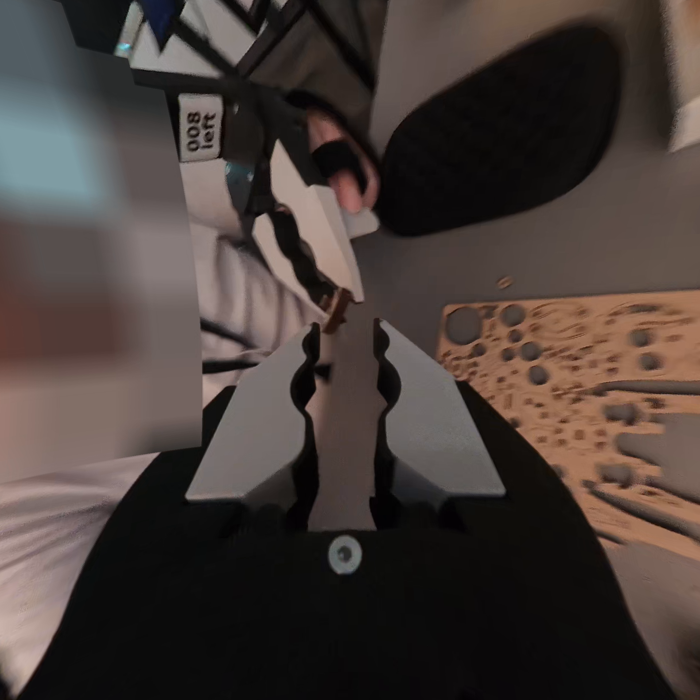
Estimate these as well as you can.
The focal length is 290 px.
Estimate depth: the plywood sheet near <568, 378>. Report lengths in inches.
Around 7.2 in.
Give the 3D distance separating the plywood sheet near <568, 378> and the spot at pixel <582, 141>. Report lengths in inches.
Around 5.9 in.
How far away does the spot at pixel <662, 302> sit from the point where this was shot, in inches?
Around 6.3 in.
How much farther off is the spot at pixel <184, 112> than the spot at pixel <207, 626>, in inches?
Around 5.3 in.
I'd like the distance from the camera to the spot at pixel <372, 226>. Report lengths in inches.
Around 7.4 in.
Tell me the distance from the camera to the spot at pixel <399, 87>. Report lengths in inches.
Around 12.8 in.
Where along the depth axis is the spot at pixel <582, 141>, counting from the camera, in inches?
Around 7.3 in.
